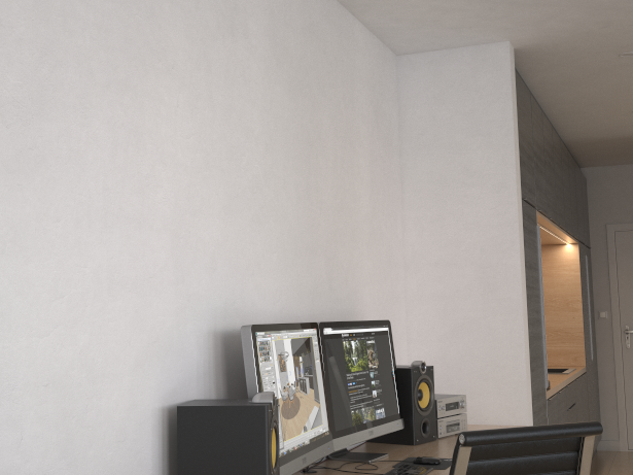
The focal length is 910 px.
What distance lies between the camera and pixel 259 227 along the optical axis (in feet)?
10.3

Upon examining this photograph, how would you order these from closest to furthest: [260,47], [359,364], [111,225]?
1. [111,225]
2. [260,47]
3. [359,364]

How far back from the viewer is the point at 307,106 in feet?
11.9

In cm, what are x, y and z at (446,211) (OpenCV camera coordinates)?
(68, -14, 478)

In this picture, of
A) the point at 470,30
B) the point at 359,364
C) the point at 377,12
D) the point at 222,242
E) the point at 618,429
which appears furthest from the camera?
the point at 618,429

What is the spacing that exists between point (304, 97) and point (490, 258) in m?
1.57

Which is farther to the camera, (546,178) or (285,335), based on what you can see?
(546,178)

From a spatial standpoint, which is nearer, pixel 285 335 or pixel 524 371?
pixel 285 335

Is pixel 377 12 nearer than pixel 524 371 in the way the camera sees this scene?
Yes

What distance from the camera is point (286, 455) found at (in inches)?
109

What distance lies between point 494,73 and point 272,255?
2.08 m

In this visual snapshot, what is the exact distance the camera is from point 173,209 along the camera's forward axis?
8.47 feet

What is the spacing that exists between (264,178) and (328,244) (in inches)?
26.4

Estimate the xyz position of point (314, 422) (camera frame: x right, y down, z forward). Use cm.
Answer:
(-1, 63, 311)

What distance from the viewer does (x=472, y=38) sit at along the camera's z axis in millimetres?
4668

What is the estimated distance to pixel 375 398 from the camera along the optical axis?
146 inches

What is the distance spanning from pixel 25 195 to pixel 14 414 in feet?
1.54

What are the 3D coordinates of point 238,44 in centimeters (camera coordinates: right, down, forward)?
(-26, -65, 305)

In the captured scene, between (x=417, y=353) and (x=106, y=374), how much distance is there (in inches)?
109

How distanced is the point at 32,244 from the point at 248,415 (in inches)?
29.5

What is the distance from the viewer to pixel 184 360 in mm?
2600

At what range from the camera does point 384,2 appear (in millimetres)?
4089

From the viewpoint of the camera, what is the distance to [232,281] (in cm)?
291
